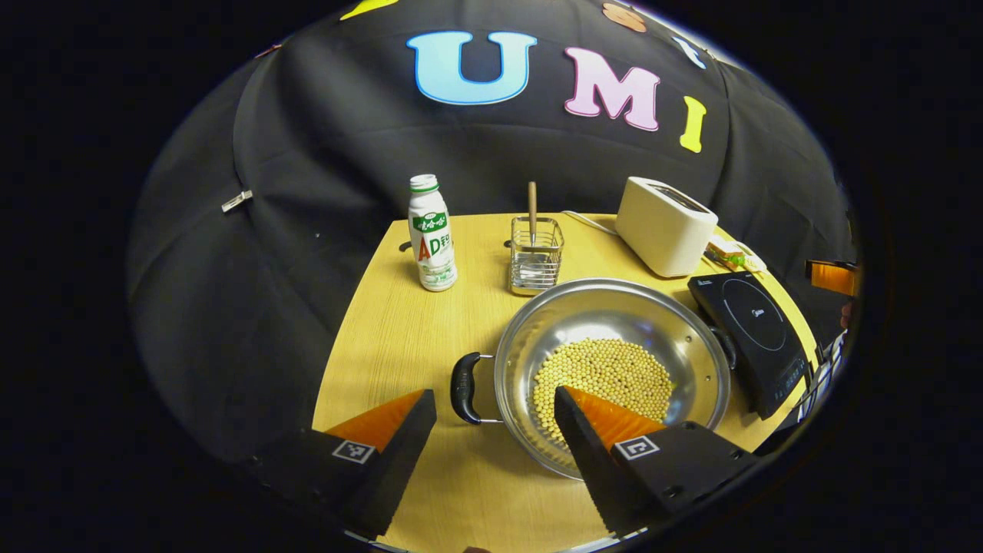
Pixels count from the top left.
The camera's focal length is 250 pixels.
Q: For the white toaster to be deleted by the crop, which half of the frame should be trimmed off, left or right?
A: right
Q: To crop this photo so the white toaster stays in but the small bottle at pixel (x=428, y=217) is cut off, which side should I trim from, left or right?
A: left
